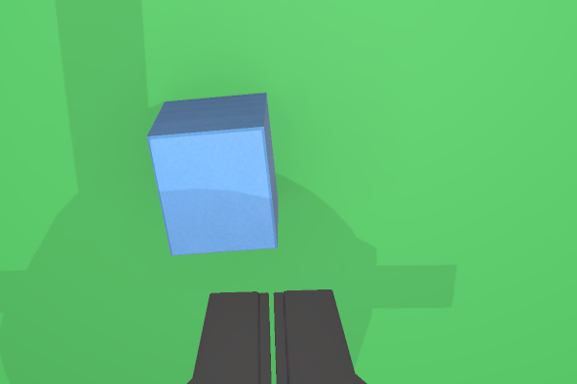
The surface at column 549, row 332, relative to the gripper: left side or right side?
Right, that's it.

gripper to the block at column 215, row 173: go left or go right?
Left!

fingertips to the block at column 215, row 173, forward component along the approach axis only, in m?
0.030 m ahead.

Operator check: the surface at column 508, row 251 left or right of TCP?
It's right for the surface at column 508, row 251.

